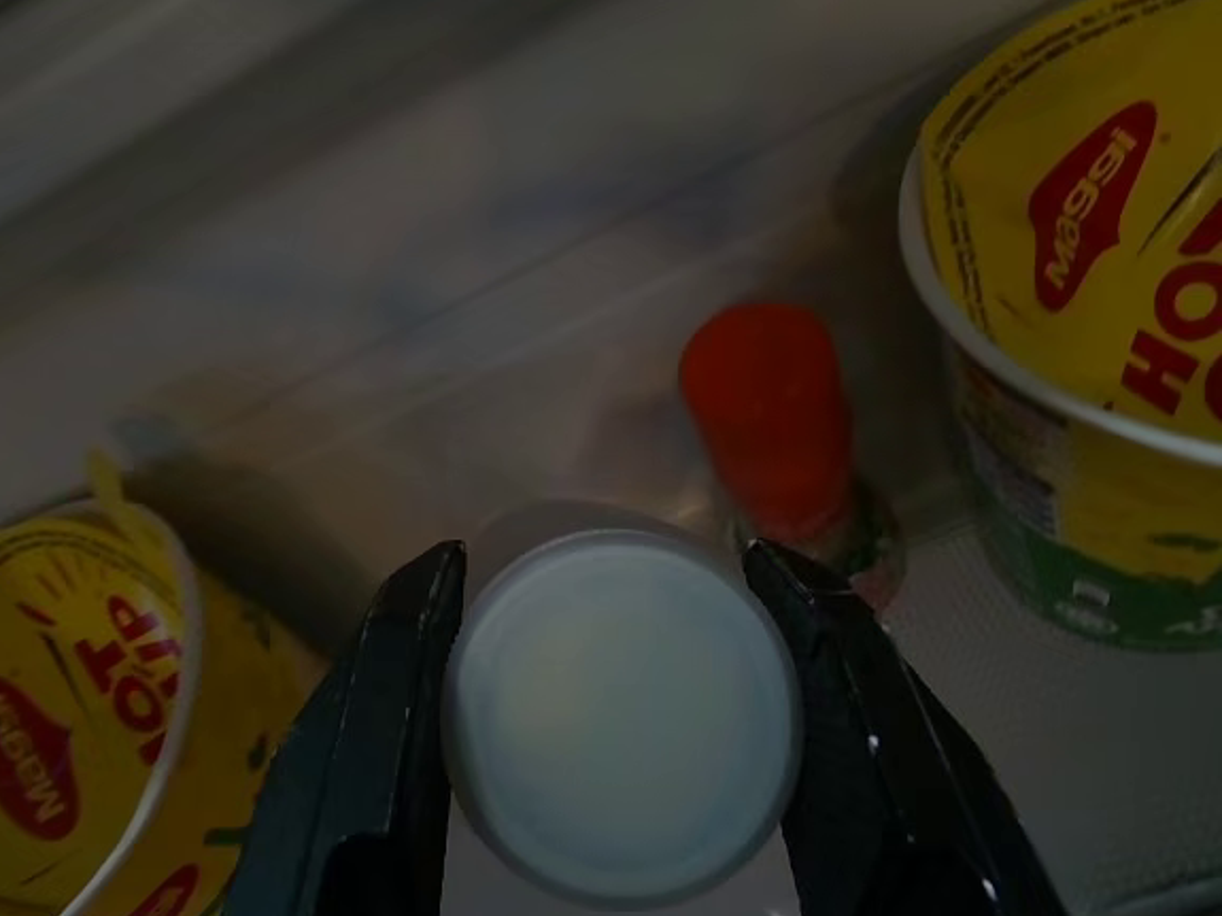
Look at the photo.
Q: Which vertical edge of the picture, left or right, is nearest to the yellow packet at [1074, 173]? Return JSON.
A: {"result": "right"}
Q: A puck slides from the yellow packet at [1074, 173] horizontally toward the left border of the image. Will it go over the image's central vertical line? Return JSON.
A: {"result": "yes"}
